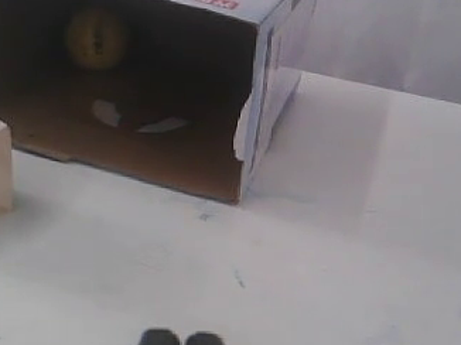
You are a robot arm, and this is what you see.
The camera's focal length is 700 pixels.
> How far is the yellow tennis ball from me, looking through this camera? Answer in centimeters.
About 63 cm.
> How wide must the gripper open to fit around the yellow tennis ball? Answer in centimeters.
About 6 cm.
